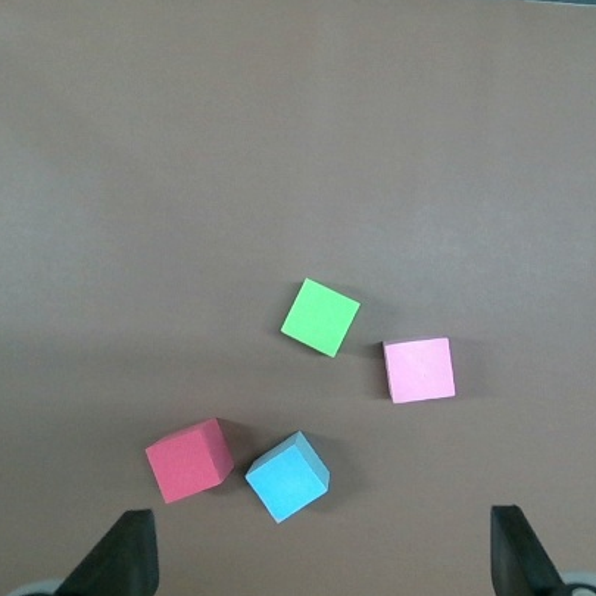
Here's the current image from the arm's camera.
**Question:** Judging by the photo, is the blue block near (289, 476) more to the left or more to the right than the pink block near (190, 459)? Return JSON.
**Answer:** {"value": "right"}

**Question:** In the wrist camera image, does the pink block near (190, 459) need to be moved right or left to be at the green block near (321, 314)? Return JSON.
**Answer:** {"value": "right"}

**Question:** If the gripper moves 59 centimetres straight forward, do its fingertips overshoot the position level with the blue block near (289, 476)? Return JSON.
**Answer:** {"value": true}

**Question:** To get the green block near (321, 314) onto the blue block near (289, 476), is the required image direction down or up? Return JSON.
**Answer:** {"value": "down"}

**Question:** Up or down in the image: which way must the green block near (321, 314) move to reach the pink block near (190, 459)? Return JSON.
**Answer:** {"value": "down"}

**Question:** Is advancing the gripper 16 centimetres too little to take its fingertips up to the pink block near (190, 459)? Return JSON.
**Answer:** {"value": true}

